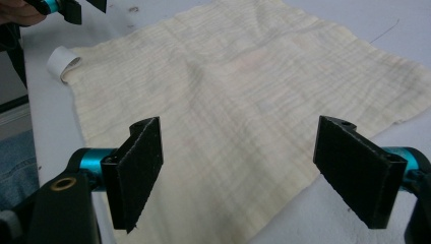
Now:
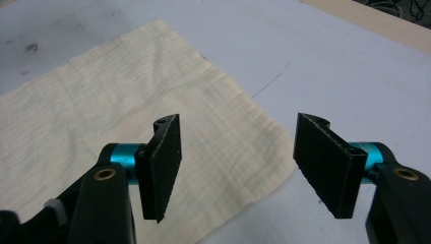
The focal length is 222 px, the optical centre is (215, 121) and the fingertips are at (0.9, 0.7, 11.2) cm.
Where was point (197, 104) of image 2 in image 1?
[313, 46]
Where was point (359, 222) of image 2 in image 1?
out of view
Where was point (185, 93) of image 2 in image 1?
[300, 36]
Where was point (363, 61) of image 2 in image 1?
out of view
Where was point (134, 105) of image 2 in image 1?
[247, 47]
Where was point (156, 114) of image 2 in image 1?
[272, 53]
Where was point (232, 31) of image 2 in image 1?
out of view
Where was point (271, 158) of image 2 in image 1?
[414, 85]
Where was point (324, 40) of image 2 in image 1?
out of view
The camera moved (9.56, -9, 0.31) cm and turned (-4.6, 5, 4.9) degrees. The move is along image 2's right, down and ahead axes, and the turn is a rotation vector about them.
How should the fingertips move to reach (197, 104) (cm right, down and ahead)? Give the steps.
Same point in image 1: (313, 46)
Lens distortion: small
Corrected for the turn = (313, 46) rotated by (4.6, -5, -4.9) degrees = (286, 21)
Disparity in x = 286 - 197 = 89 px
Pixels from centre = 286 - 215 = 71 px
Depth = (focal length * move right - pixels from centre * move ahead) / disparity = (222 * 9.56 - 71 * 0.31) / 89 = (2122.32 - 22.01) / 89 = 2100.31 / 89 = 23.6 cm
Right of the camera = (x - centre x) * depth / focal length = (197 - 215) * 23.6 / 222 = -1.9 cm
Down from the camera = (y - centre y) * depth / focal length = (104 - 121) * 23.6 / 222 = -1.8 cm
Offset = (right, down, depth) - fingertips = (-1.9, -1.8, 23.6) - (0.9, 0.7, 11.2) = (-2.8, -2.5, 12.4) cm
Would closing now pinch that exact spot? no
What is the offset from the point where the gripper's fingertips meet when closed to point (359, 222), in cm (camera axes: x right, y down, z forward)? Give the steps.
Same point in image 1: out of view, so can't triangulate
Depth by eye: about 16.0 cm
Right of the camera = (x - centre x) * depth / focal length = (359 - 215) * 16.0 / 222 = 10.4 cm
Down from the camera = (y - centre y) * depth / focal length = (222 - 121) * 16.0 / 222 = 7.3 cm
Offset = (right, down, depth) - fingertips = (10.4, 7.3, 16.0) - (0.9, 0.7, 11.2) = (9.5, 6.6, 4.8) cm
Would closing now pinch that exact spot? no
